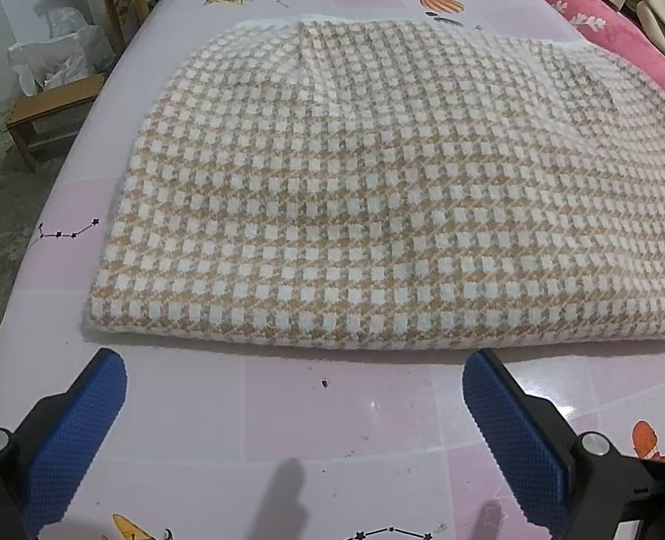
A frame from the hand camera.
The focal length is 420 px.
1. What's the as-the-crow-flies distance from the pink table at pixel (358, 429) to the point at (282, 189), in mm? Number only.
134
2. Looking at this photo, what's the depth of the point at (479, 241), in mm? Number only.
203
